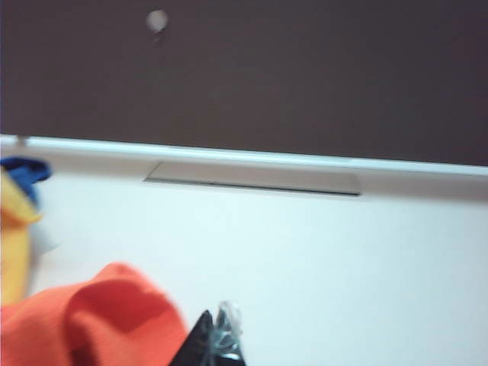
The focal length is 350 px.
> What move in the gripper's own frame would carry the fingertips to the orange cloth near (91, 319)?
10.4 cm left / 13.2 cm down / 9.6 cm forward
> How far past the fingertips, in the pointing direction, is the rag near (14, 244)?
20.5 cm
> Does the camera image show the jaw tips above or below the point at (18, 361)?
above
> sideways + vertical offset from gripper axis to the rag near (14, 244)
23.7 cm left / 16.1 cm down
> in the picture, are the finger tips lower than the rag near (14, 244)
yes
